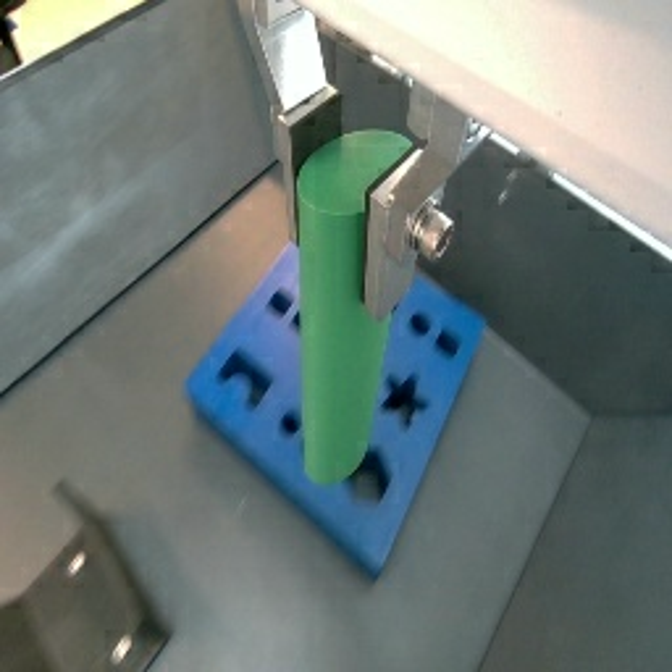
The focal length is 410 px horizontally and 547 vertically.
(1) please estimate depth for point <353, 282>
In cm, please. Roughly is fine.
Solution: Approximately 14 cm.
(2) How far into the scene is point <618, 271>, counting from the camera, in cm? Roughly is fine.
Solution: Close to 38 cm.
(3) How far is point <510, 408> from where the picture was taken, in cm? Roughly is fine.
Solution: 46 cm.
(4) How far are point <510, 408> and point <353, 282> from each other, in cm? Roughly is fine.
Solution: Straight line: 38 cm.
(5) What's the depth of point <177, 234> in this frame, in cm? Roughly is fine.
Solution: I'd estimate 55 cm.
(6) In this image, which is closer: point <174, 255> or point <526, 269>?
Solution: Point <526, 269> is the nearer one.
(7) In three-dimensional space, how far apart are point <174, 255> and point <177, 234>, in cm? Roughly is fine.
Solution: That's roughly 2 cm.
